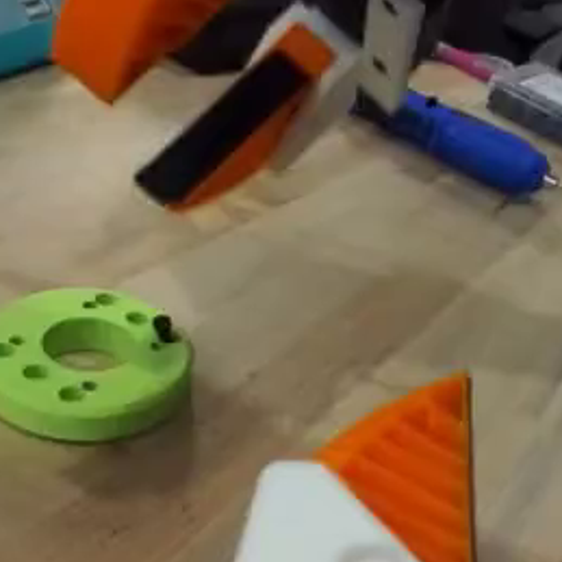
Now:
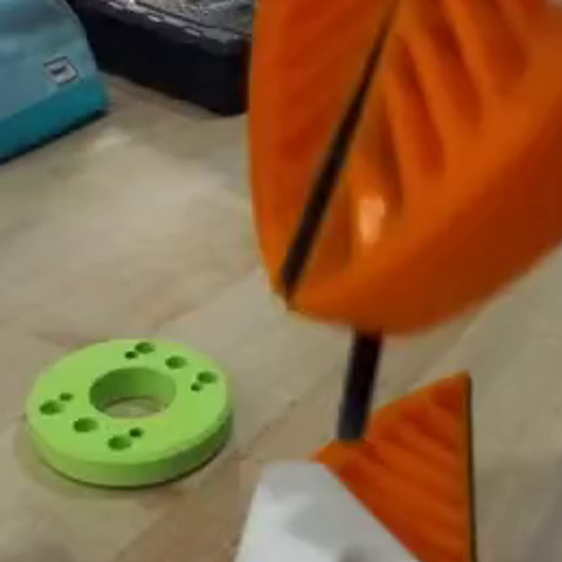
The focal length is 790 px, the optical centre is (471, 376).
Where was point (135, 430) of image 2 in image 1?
[88, 383]
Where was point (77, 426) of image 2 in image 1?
[26, 372]
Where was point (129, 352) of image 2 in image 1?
[87, 302]
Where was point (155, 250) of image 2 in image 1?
[119, 201]
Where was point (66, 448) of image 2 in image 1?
[12, 393]
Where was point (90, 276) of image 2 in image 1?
[48, 220]
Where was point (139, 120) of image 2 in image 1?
hidden
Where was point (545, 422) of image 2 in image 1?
[506, 419]
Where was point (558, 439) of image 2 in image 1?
[518, 437]
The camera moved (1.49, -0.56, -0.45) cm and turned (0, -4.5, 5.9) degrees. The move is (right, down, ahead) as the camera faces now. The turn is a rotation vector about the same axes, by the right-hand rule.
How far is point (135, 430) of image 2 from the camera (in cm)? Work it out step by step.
Same point in image 1: (88, 383)
Lens distortion: small
Corrected for the turn = (88, 383) rotated by (0, 4.5, -5.9) degrees = (164, 418)
Parallax in x = 164 − 135 = 29 px
Pixels from centre = 164 − 471 = -307 px
Depth = (focal length × move right − pixels from centre × move ahead) / parallax = (790 × 1.49 − (-307) × (-0.45)) / 29 = (1177.1 − 138.15) / 29 = 1038.95 / 29 = 35.8 cm
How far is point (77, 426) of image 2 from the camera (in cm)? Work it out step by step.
Same point in image 1: (26, 372)
Lens distortion: small
Corrected for the turn = (26, 372) rotated by (0, 4.5, -5.9) degrees = (106, 413)
Parallax in x = 106 − 77 = 29 px
Pixels from centre = 106 − 471 = -365 px
Depth = (focal length × move right − pixels from centre × move ahead) / parallax = (790 × 1.49 − (-365) × (-0.45)) / 29 = (1177.1 − 164.25) / 29 = 1012.85 / 29 = 34.9 cm
